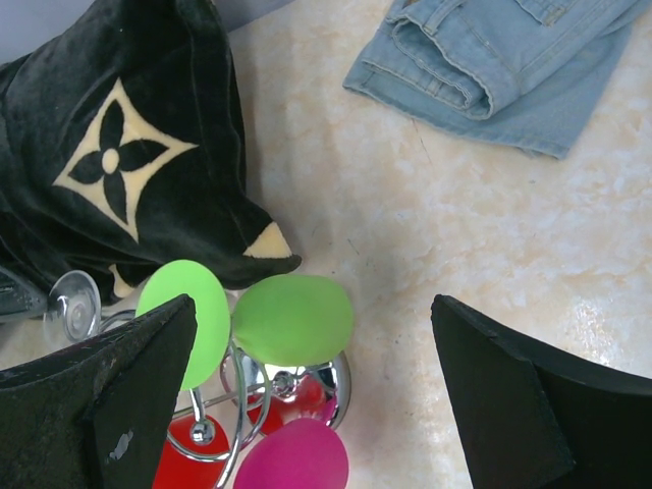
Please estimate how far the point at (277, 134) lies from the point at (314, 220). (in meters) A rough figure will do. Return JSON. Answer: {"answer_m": 0.14}
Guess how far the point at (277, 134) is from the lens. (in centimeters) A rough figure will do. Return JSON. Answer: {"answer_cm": 54}
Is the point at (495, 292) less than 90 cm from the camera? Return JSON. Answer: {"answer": true}
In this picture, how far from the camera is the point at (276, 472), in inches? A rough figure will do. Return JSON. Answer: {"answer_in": 12}
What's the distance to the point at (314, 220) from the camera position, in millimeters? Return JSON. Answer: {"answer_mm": 501}
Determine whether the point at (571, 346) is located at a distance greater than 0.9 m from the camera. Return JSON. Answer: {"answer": false}
